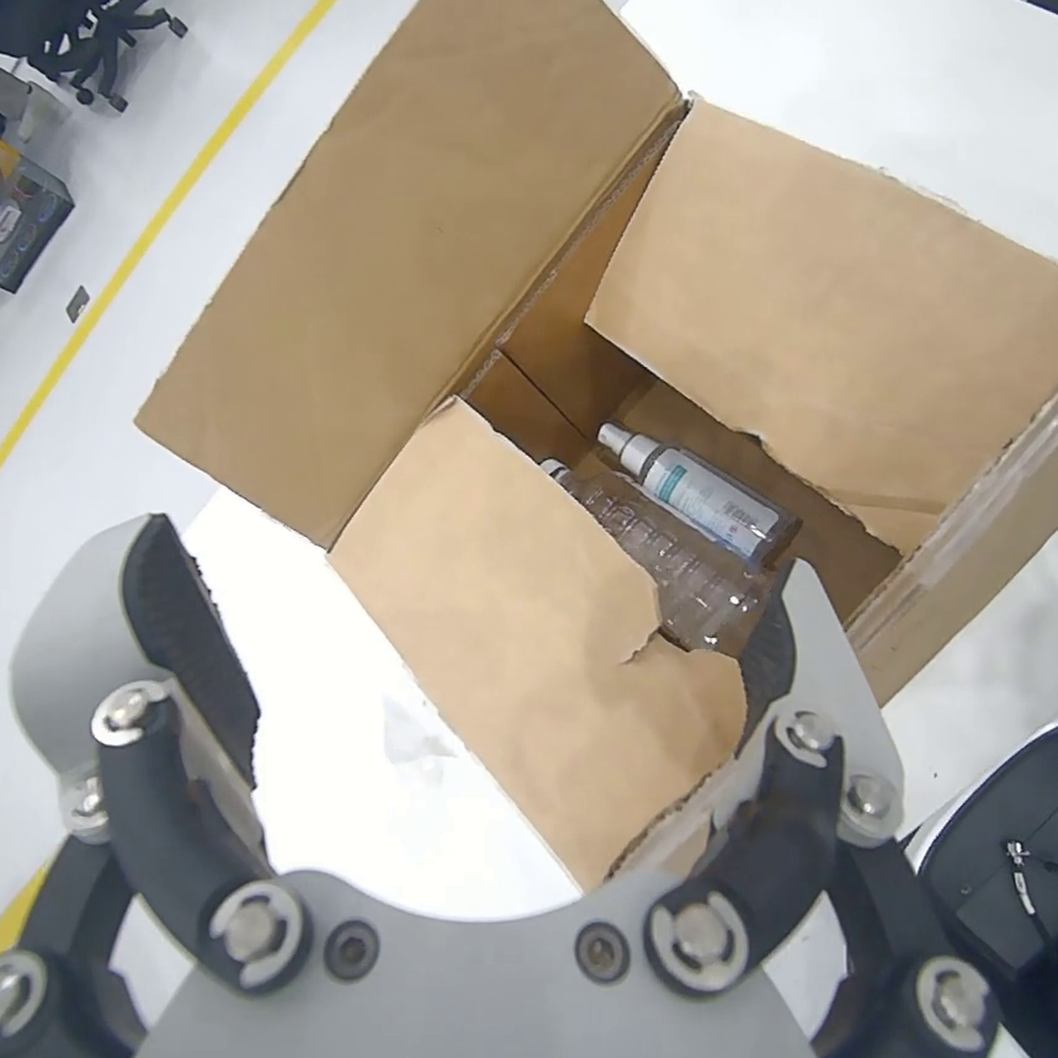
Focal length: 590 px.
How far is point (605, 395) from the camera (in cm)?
41.6
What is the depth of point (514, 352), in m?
0.340
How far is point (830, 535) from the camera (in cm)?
36.6
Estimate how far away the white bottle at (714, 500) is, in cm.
40.3
